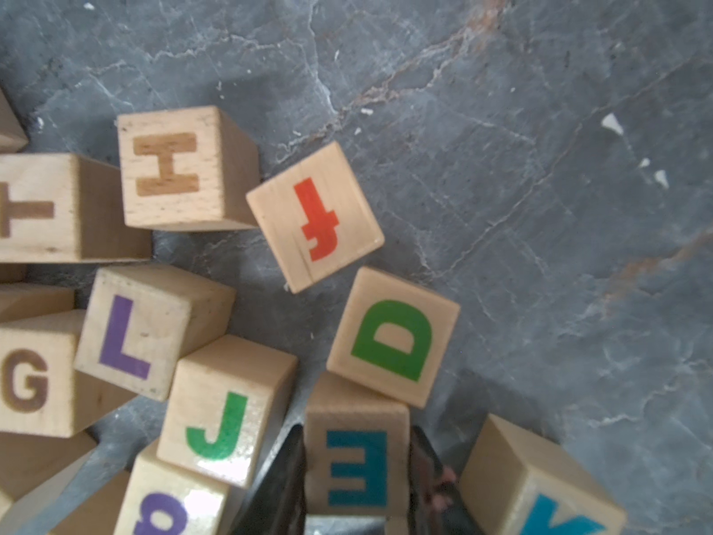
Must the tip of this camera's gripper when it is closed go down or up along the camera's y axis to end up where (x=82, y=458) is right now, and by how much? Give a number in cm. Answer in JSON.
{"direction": "down", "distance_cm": 1.8}

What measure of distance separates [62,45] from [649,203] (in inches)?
8.75

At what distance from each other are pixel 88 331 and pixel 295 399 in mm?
67

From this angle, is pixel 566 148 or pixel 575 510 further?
pixel 566 148

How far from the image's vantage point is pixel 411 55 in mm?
106

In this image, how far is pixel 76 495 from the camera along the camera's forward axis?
0.123m

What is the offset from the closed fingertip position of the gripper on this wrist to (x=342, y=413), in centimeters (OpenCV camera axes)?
(-0.6, -1.4, -1.5)

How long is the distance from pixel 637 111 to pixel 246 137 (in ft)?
0.442

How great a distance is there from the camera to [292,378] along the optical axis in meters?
0.107

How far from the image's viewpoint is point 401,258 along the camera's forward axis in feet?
0.360

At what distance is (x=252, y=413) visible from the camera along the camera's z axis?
8.6cm

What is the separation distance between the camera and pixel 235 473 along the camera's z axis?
0.286 ft

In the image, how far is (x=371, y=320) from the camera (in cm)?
8.3

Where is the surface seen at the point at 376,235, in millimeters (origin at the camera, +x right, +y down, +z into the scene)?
(5, -8, 81)

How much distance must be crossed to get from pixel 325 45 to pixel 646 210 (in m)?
0.127

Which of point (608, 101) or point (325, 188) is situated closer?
point (325, 188)

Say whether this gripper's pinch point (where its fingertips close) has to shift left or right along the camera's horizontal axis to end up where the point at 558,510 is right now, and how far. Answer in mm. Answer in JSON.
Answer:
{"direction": "right", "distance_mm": 54}

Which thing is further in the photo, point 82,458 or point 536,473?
point 82,458

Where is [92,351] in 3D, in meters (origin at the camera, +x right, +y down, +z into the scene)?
(-0.077, 0.023, 0.089)

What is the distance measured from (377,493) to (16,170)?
134 millimetres

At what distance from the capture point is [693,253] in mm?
103

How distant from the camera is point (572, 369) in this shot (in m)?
0.108

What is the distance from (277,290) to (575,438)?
0.122 metres

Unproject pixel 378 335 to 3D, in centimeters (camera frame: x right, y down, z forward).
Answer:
(0.6, 1.7, 8.3)

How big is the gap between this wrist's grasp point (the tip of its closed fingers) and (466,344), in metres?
0.048
